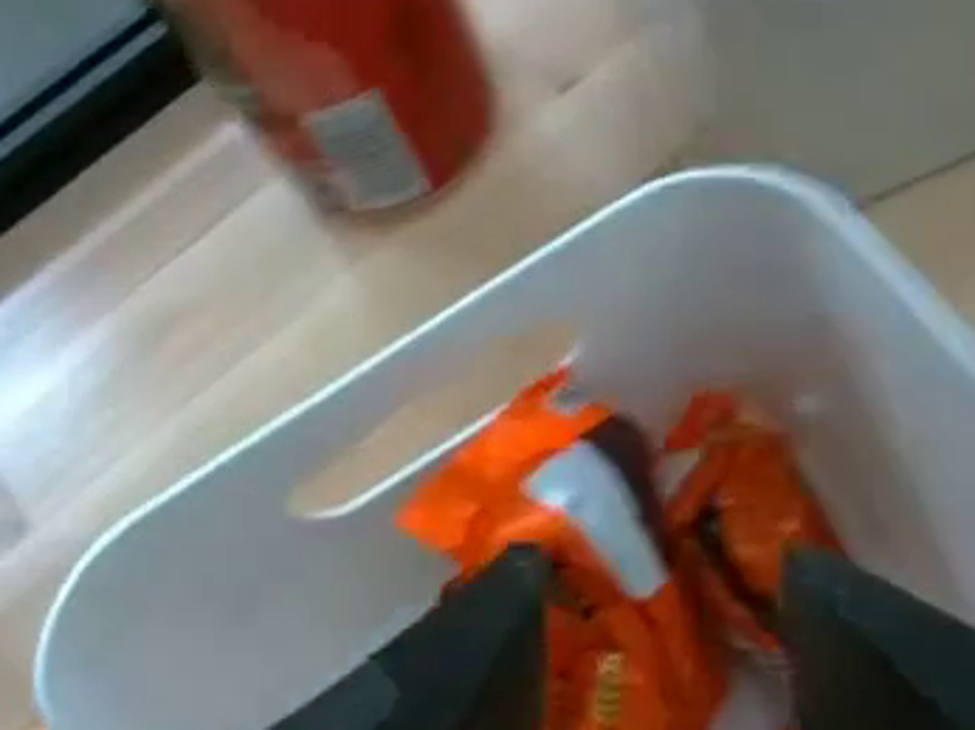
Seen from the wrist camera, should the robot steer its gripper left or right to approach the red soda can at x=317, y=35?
left
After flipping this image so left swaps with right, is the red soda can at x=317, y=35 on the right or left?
right
